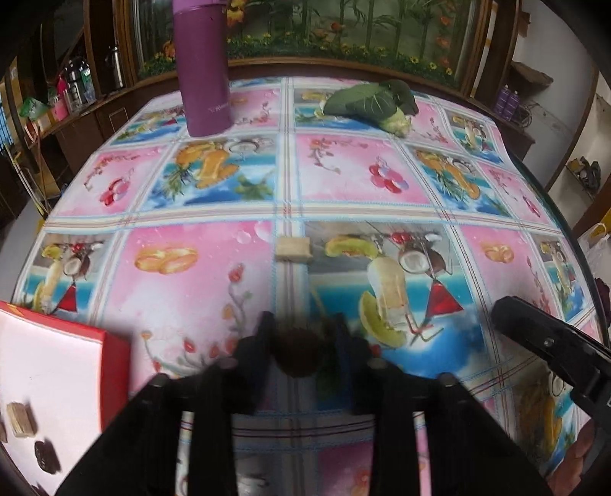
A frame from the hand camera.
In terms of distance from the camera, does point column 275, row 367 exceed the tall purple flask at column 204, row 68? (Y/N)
N

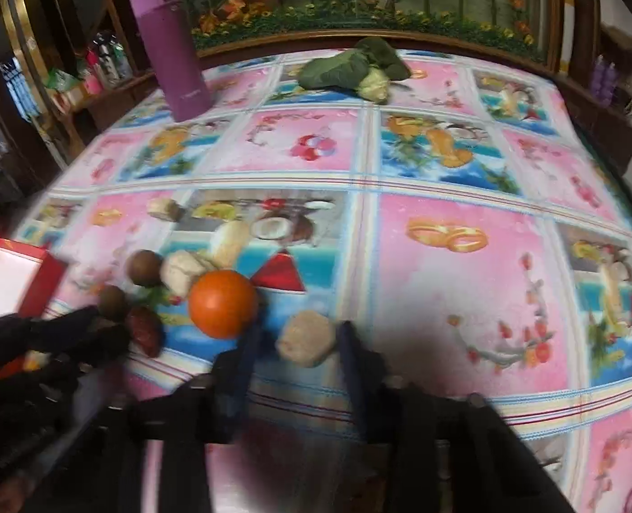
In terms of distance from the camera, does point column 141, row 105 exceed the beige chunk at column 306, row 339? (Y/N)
Y

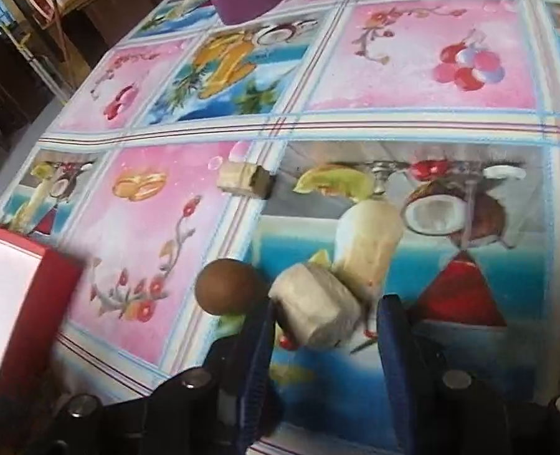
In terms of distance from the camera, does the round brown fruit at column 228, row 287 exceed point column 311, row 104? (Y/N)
N

